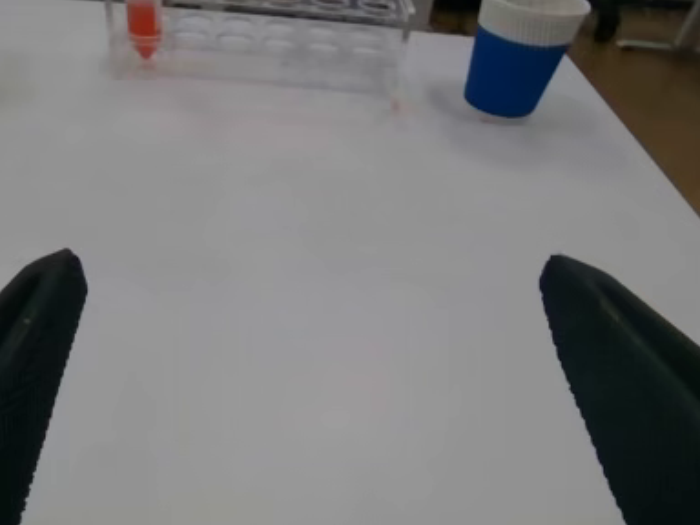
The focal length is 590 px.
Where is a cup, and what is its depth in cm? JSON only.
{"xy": [535, 11], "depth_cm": 41.7}
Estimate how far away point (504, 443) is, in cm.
26.4
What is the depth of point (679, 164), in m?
1.94
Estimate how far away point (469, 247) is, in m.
0.36
